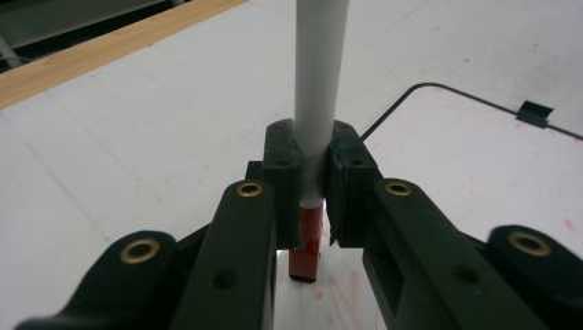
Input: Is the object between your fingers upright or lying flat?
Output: Upright
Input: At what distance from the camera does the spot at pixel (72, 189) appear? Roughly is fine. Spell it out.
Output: sixteen centimetres
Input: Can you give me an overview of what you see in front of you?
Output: My two dark gripper fingers are holding a white, stick-like object with a red section at its lower end, over a white surface. A thin black cable with a small black tab on it runs across the right side. A light wooden edge crosses the top left corner, with a darker area beyond it.
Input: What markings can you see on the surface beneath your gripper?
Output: The white surface has scattered red smudges and strokes along with some faint grey lines.
